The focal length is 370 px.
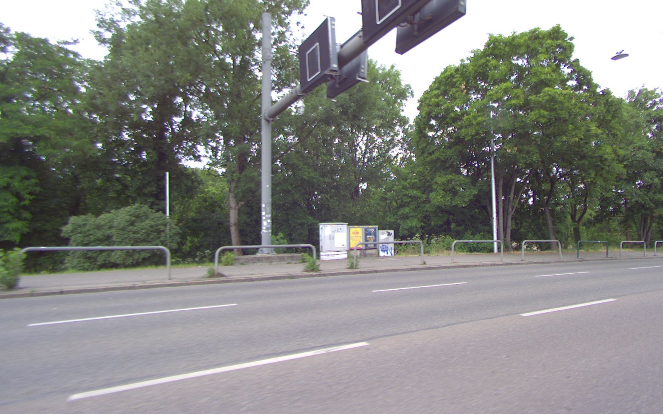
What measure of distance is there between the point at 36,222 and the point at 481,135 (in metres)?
23.5

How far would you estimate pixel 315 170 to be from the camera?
1098 inches

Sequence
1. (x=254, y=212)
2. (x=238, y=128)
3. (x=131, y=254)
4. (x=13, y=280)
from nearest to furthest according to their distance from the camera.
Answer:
(x=13, y=280) → (x=131, y=254) → (x=238, y=128) → (x=254, y=212)

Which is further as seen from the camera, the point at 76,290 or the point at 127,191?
the point at 127,191

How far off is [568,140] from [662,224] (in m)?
26.2

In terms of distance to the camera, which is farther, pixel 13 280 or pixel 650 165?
pixel 650 165

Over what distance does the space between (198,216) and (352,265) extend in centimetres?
2055

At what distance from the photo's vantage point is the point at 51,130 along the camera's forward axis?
694 inches

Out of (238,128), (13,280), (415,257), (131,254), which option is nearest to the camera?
(13,280)

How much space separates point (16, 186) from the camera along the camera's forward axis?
18.0 meters

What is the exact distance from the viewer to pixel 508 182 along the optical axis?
24181 mm

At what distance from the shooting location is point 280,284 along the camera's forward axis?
9.14 metres

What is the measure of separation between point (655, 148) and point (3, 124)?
4165cm

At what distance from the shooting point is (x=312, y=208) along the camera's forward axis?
98.5 feet

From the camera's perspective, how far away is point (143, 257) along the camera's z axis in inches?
573

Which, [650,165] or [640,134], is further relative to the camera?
[640,134]

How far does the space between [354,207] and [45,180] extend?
18.9m

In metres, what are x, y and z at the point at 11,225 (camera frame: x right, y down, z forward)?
(-14.81, 0.84, 17.77)

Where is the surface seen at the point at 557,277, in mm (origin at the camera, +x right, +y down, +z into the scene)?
(6272, 1868, 10028)

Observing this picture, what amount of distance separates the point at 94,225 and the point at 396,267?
10279 millimetres

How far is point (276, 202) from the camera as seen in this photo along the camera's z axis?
95.1 ft

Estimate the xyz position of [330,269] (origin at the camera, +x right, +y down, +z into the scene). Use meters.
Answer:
(-0.03, 1.85, 11.42)

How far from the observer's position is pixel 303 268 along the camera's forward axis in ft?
37.4
